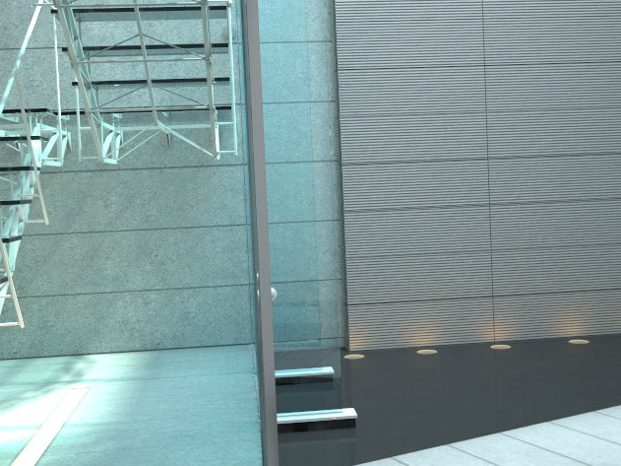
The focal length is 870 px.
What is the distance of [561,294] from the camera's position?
5927 mm

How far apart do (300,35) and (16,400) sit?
243cm

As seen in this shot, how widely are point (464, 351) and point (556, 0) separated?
2.43 metres

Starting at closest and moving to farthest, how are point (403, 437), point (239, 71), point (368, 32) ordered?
1. point (403, 437)
2. point (239, 71)
3. point (368, 32)

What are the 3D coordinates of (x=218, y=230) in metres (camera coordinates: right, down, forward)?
(-0.61, -0.02, 5.86)

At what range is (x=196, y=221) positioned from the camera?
5848mm

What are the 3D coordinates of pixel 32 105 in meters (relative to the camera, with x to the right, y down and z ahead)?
(-1.80, -0.83, 5.71)

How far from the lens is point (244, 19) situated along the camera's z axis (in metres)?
2.78

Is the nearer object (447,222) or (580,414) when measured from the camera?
(580,414)

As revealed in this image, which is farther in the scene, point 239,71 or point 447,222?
point 447,222

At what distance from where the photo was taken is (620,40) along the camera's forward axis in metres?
5.86

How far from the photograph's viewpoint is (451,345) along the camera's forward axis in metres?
5.86

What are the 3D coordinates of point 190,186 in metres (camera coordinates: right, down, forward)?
(-0.80, -0.31, 5.83)

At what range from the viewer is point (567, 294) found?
233 inches

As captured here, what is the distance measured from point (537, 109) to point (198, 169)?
91.2 inches

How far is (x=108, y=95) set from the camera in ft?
18.9

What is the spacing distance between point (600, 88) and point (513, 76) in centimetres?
62

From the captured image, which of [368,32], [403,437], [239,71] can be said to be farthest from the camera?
[368,32]

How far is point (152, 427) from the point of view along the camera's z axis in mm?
4009

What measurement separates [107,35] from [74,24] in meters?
1.62

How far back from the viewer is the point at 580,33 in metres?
5.84

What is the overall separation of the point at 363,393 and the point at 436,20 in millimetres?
2572
